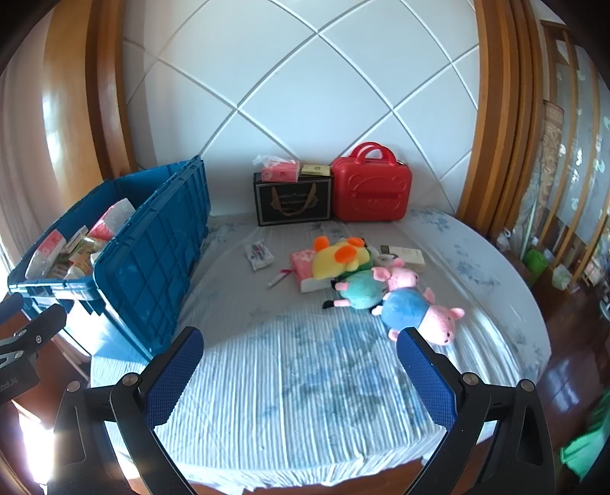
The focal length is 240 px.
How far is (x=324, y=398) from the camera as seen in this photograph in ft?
1.30

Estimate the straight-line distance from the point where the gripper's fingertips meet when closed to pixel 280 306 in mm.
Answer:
465

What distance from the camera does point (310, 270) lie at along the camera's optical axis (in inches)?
23.90

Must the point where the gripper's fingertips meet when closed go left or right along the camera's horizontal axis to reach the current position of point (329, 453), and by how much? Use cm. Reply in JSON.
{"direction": "right", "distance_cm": 5.0}

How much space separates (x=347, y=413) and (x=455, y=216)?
1.13 m

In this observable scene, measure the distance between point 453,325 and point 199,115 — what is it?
102.4 centimetres

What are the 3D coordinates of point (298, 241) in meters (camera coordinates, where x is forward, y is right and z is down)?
(0.801, -0.006, -0.068)

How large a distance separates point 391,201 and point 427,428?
75.3cm

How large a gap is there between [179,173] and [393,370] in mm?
685

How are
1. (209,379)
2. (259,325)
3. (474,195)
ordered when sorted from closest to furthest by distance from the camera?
(209,379) < (259,325) < (474,195)

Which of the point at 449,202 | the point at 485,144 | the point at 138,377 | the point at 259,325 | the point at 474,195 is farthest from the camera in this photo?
the point at 449,202

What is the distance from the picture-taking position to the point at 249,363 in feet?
1.50

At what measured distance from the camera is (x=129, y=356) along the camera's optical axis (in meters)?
0.39

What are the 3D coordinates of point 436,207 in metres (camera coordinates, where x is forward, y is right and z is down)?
(1.059, 0.712, -0.281)

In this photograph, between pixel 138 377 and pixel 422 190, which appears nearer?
pixel 138 377

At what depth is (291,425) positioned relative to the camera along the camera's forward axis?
0.35 meters

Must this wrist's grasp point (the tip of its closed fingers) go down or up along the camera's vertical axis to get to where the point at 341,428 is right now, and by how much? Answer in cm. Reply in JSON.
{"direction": "down", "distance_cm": 27.0}

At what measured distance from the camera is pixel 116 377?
0.39 metres

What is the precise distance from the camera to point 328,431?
13.47 inches

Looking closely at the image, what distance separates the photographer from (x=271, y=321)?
54.6cm

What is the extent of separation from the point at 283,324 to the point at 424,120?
0.98 m

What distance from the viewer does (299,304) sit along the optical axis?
0.59 metres

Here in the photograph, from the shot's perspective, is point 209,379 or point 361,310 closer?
point 209,379

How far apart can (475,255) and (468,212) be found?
371 mm

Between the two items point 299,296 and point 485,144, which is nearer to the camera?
point 299,296

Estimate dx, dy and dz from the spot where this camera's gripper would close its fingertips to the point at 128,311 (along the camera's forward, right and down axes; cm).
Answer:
(16.1, -27.0, 4.2)

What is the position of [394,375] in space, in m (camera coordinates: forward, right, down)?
(0.421, 0.197, 0.239)
